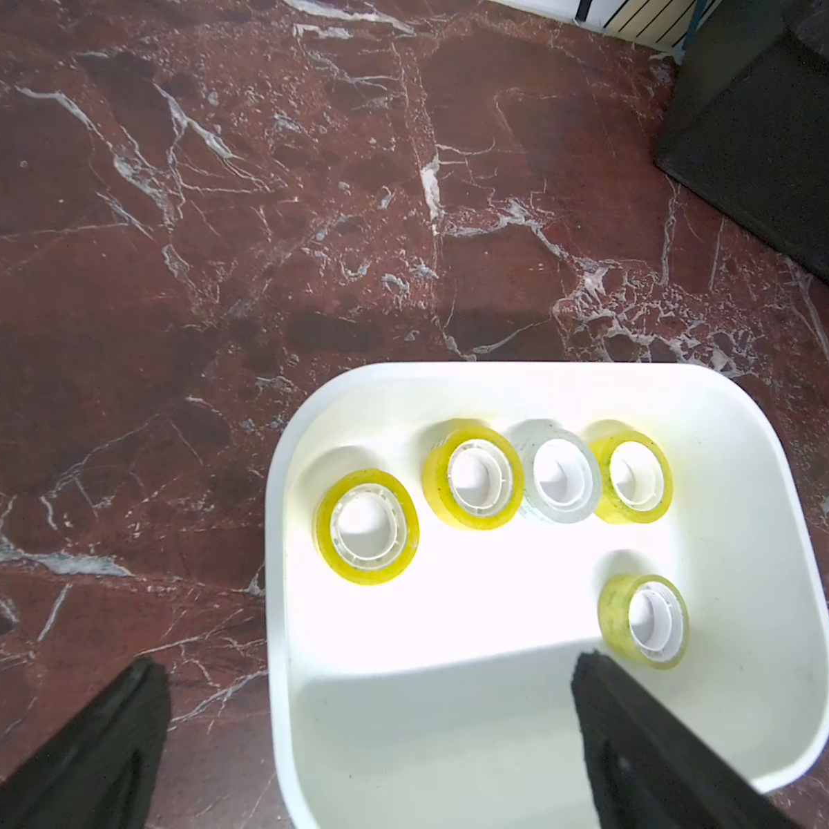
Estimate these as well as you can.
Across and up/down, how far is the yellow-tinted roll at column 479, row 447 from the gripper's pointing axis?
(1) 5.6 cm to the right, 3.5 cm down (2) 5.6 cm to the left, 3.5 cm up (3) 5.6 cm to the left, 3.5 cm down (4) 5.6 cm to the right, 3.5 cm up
1
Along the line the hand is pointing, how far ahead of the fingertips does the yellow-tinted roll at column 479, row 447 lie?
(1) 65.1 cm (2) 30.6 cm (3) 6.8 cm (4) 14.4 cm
4
